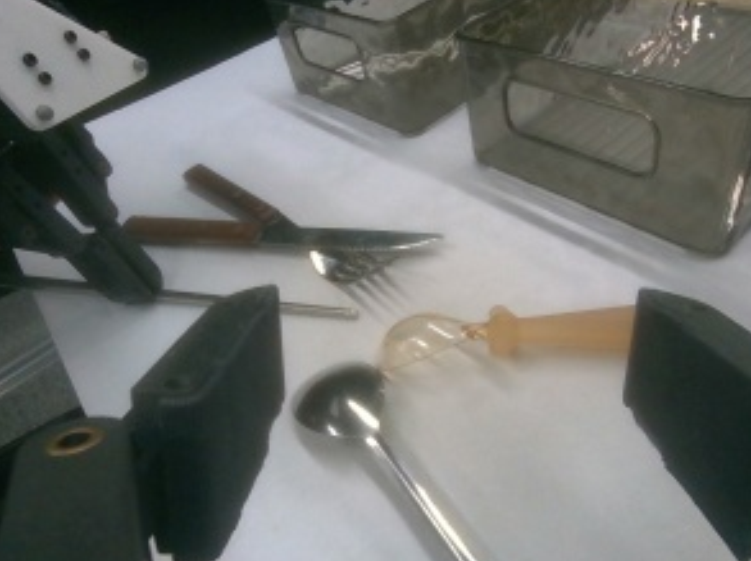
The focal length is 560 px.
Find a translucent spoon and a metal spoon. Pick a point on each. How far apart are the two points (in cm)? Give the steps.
Translucent spoon: at (590, 329), depth ≈ 21.7 cm
Metal spoon: at (339, 408), depth ≈ 21.4 cm
Gap across the image ≈ 10.2 cm
Depth gap = 21.7 - 21.4 = 0.3 cm
Total distance = sqrt(gap across the image^2 + depth gap^2) = sqrt(10.2^2 + 0.3^2) = 10.2 cm
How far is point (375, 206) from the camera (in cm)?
32.3
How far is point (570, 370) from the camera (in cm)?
22.0
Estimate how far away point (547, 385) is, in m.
0.217
